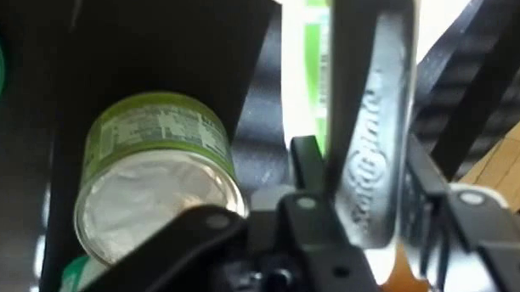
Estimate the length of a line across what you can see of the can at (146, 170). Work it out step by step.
Real size ≈ 8.3 cm
Edge pixels: (78, 197), (227, 140)
Size in the image = √((227 − 78)² + (197 − 140)²) = 160 px
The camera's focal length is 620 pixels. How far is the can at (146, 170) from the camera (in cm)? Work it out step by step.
Distance from the camera = focal length × real size ÷ size in the image = 620 × 8.3 ÷ 160 = 32.2 cm
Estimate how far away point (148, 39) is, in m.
0.34
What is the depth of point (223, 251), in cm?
11.2
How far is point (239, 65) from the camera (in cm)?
35.2
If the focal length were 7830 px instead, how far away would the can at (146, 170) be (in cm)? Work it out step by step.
Distance from the camera = focal length × real size ÷ size in the image = 7830 × 8.3 ÷ 160 = 406.2 cm
